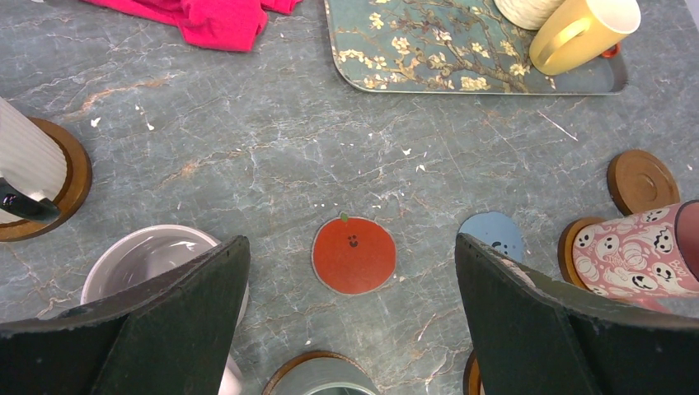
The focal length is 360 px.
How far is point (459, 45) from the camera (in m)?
0.47
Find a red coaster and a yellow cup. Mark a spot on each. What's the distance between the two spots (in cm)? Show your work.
Red coaster: pixel (354, 255), depth ≈ 35.9 cm
Yellow cup: pixel (580, 32), depth ≈ 40.2 cm
Difference across the image ≈ 35.7 cm
Depth difference = 40.2 - 35.9 = 4.3 cm
Straight-line distance = √(difference across the image² + depth difference²) = √(35.7² + 4.3²) = 36.0 cm
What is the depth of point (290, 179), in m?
0.37
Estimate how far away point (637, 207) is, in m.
0.46
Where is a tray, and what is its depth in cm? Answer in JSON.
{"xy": [429, 49], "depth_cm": 45.2}
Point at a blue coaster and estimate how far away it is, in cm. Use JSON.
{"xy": [491, 234], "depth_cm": 40.5}
